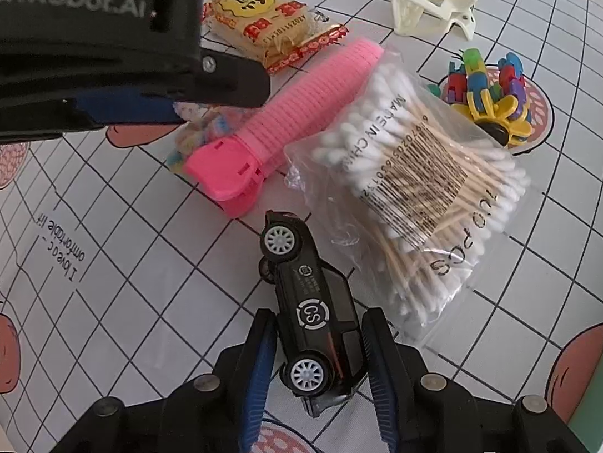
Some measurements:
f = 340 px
Q1. Before I do anything, I need to know how wide the black toy car located at x=326, y=367 is.
[1] 10.7 in
[2] 1.0 in
[3] 2.2 in
[4] 4.9 in
A1. 2

Q2. hey which is further back, the black toy car located at x=326, y=367 or the pink comb clip located at x=230, y=167
[1] the pink comb clip
[2] the black toy car
A2. 1

